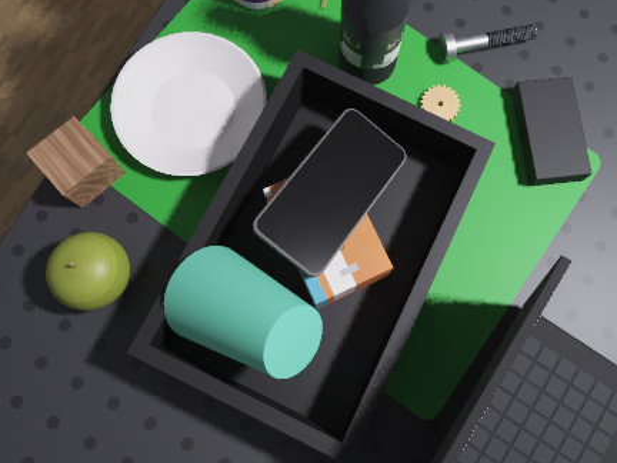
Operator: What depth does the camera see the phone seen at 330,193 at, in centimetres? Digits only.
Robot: 58.9
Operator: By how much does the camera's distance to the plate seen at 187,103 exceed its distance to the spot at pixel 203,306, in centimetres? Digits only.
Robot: 14.3
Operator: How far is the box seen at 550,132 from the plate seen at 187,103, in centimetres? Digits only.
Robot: 36.1
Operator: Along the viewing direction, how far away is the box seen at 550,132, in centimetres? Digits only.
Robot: 64.6
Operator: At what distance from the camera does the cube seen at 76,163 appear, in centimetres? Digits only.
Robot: 62.4
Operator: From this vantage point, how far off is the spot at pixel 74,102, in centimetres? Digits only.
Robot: 135.2
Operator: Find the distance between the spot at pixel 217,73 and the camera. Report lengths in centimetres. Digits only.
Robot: 68.7
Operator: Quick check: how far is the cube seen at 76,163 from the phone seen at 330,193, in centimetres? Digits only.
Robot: 23.0
